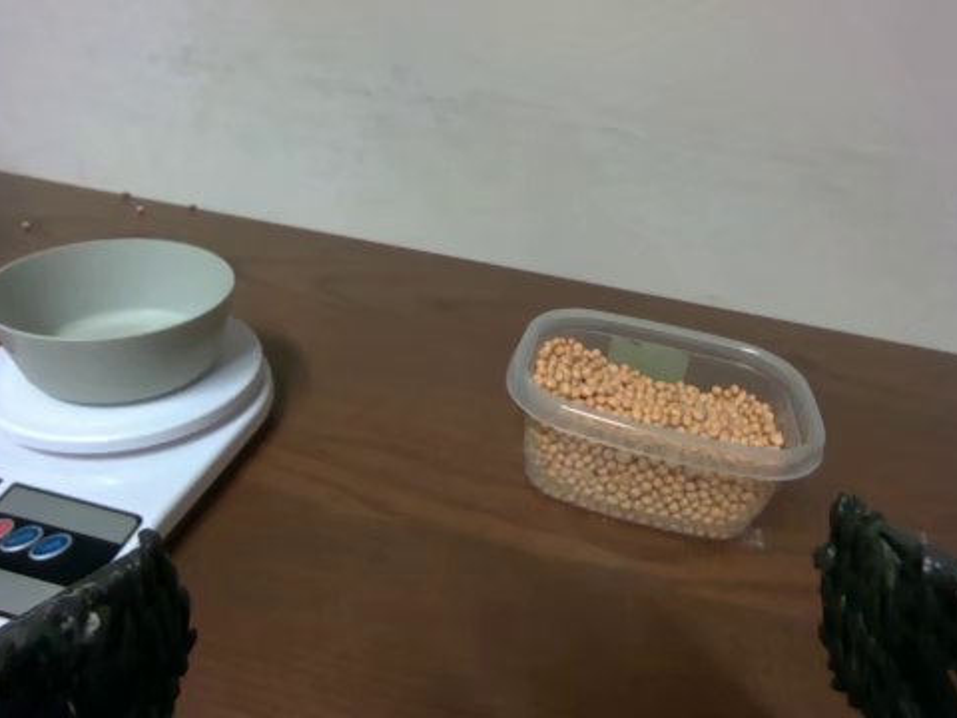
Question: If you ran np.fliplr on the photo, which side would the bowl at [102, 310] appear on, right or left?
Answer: Right.

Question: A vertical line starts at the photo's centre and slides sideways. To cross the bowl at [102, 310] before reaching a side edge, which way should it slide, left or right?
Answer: Left.

